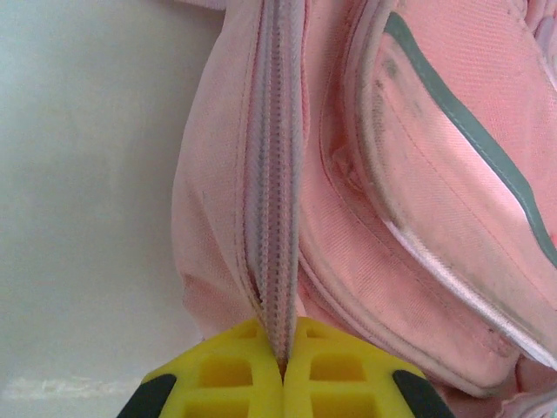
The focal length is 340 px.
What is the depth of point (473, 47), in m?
0.15
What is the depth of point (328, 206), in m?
0.12
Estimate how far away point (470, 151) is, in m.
0.14
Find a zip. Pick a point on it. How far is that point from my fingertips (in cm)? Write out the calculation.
Where the fingertips would meet: pixel (284, 335), depth ~ 9.4 cm
Zip: pixel (274, 175), depth ~ 7.2 cm
Forward = object depth - fingertip depth = 7.2 - 9.4 = -2.2 cm
Right of the fingertips ~ -0.2 cm
Down from the fingertips ~ -4.2 cm
Total distance = sqrt(forward**2 + right**2 + down**2) = sqrt((-2.2)**2 + (-0.2)**2 + (-4.2)**2) = 4.7 cm
